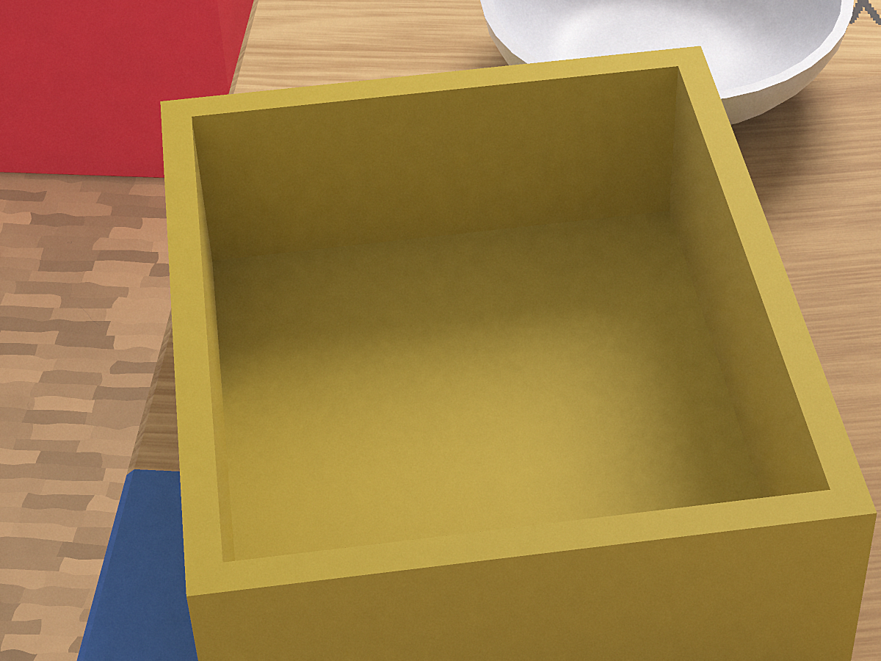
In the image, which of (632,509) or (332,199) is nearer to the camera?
(632,509)

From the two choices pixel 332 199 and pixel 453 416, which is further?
pixel 332 199

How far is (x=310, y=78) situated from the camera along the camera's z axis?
1.803ft

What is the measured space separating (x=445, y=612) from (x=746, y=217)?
113 mm

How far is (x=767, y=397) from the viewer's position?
418 millimetres

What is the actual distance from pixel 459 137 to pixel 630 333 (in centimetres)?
6.0

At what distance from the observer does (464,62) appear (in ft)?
1.812

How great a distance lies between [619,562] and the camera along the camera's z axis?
14.65 inches

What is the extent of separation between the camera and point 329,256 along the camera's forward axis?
49.2cm

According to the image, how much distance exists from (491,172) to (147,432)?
0.101 meters

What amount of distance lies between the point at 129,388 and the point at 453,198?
118.5 cm

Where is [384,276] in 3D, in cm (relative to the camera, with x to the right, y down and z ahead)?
(-1.3, -1.3, 48.6)

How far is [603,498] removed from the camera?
43.4 centimetres

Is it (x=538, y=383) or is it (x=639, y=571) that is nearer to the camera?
(x=639, y=571)

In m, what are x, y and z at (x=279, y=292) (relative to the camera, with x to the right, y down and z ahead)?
(-0.038, -0.009, 0.483)

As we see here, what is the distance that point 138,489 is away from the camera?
44.5 centimetres

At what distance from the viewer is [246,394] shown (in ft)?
1.507
